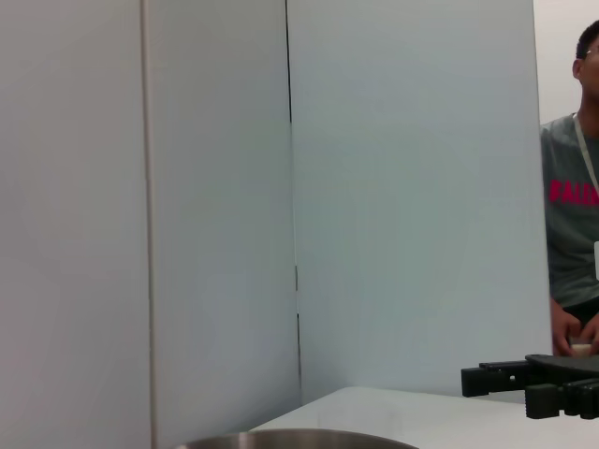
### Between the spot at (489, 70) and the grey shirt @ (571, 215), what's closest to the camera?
The spot at (489, 70).

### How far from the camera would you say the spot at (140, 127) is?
Around 0.611 m.

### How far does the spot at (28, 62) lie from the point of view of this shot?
Around 0.487 m.

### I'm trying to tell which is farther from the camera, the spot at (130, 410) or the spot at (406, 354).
The spot at (406, 354).

